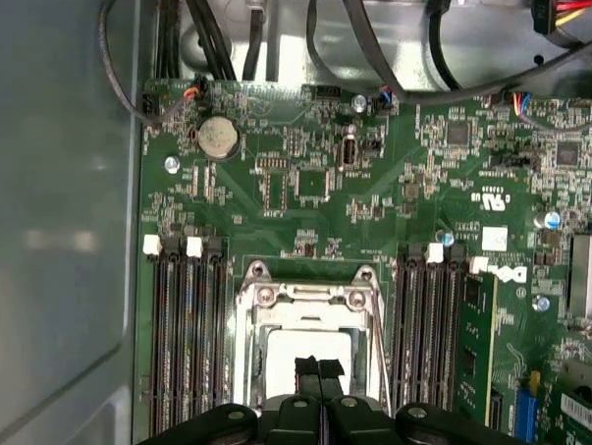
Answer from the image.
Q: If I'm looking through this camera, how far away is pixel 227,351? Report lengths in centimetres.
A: about 20.1cm
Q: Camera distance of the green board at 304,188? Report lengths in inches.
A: about 7.9in
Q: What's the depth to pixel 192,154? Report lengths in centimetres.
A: about 19.9cm
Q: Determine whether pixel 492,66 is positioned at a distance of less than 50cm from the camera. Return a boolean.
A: true
